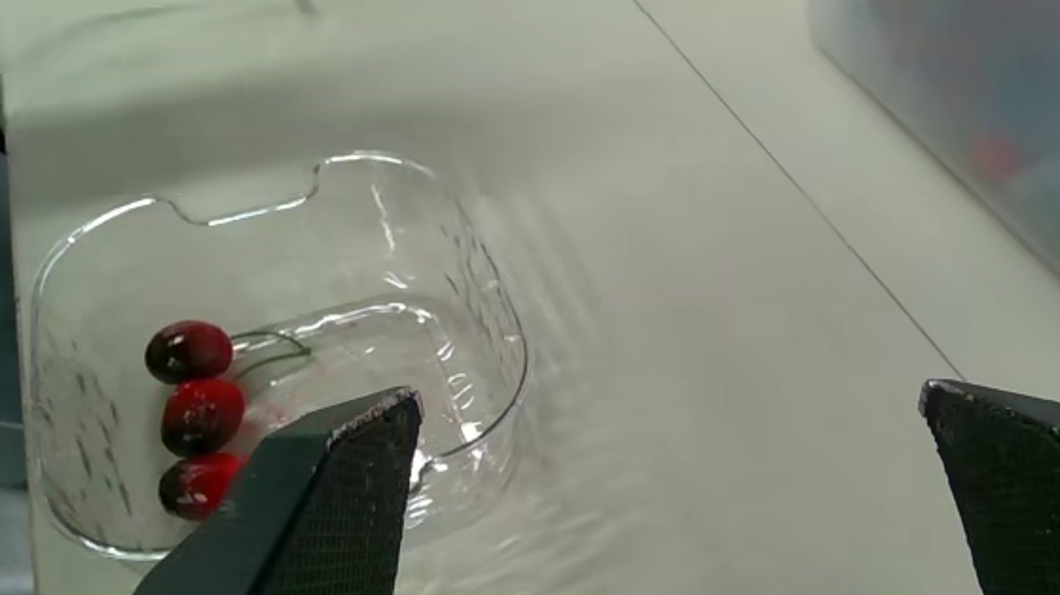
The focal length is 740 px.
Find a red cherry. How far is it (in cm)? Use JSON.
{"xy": [203, 412], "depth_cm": 28.8}
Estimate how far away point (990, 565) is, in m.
0.086
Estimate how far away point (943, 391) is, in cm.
9.7
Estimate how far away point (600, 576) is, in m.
0.286
